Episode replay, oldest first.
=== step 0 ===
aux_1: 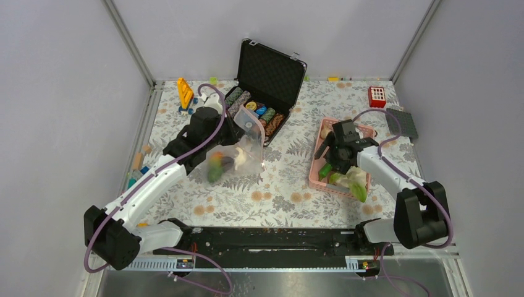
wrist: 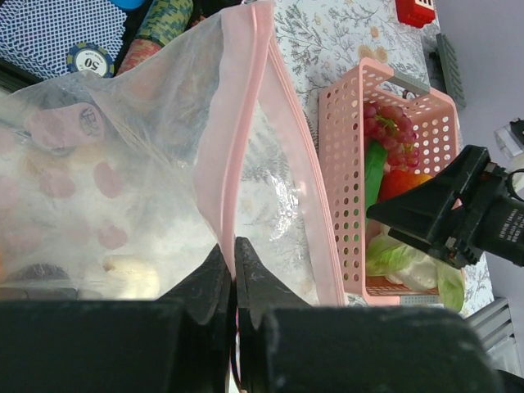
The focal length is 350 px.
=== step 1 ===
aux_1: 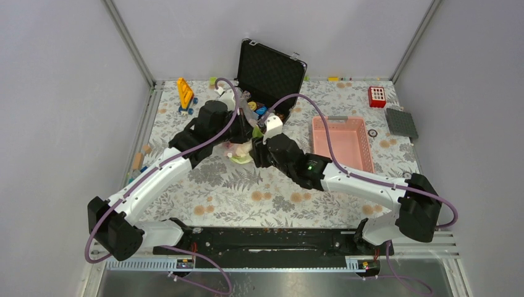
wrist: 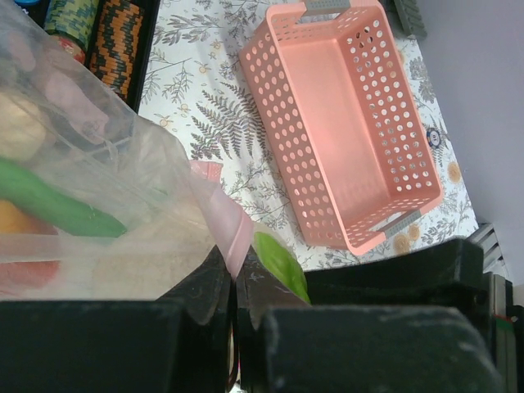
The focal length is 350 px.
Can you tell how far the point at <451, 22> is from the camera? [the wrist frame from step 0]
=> ~74.0 cm
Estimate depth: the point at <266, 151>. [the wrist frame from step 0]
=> ~43.9 cm
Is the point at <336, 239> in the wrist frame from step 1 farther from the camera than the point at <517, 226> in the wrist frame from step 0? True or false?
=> True
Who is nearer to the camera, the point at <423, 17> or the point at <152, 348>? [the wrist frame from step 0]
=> The point at <152, 348>
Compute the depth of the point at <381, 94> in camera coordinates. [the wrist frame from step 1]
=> ~53.6 cm
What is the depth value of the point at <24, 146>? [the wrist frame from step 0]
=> ~29.2 cm
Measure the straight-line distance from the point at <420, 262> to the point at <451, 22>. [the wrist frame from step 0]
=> ~54.5 cm
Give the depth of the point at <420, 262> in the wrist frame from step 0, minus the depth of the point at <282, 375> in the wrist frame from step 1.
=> 44.3 cm
